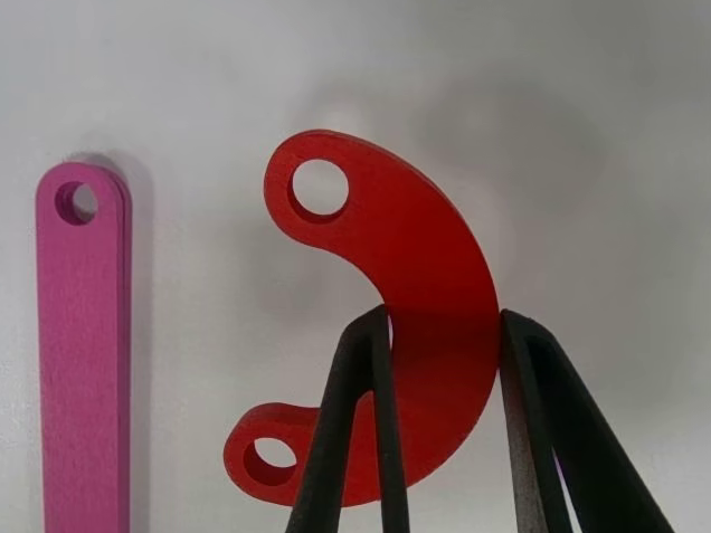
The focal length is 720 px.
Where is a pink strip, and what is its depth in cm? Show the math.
Location: (82, 256)
Edges: (41, 429), (129, 429)
Span in pixels = 129 - 41 = 88 px
Actual span ≈ 2.0 cm
Distance from the camera = focal length · actual span / span in pixels = 720 · 2.0 / 88 = 16.4 cm
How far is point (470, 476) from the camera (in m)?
0.17
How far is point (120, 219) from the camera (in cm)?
15.3
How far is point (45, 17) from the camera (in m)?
0.15
